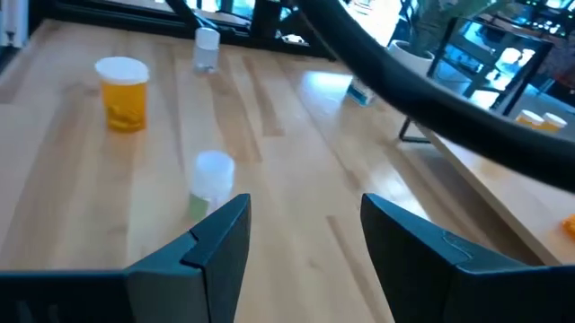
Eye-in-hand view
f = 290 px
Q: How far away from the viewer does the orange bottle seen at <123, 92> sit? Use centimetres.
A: It's roughly 29.0cm from the lens.
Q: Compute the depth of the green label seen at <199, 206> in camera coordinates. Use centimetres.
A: 24.2cm.
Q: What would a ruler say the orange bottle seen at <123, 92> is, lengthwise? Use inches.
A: My estimate is 3.0in.
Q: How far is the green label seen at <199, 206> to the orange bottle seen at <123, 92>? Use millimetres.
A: My estimate is 148mm.
